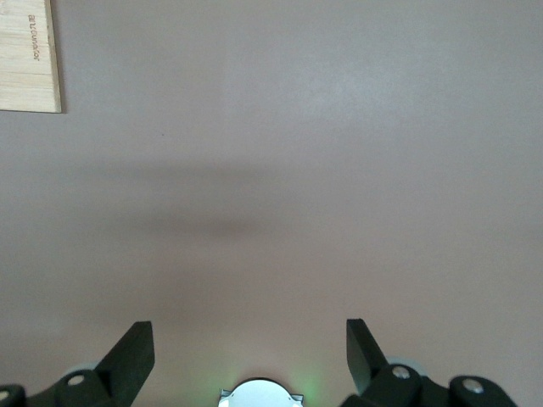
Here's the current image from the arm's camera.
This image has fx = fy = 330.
depth to the surface at column 512, row 370 (centimetres): 70
depth to the surface at column 81, row 376 (centimetres): 10
depth to the board at column 29, row 51 (centimetres): 55
depth to the surface at column 307, row 140 (centimetres): 59
depth to the surface at column 154, row 47 (centimetres): 56
depth to the surface at column 267, row 46 (centimetres): 56
the board at column 29, row 51 to the surface at column 512, row 370 dist (centimetres): 112
camera-nearest of the surface at column 114, row 355 and the surface at column 90, row 314: surface at column 114, row 355
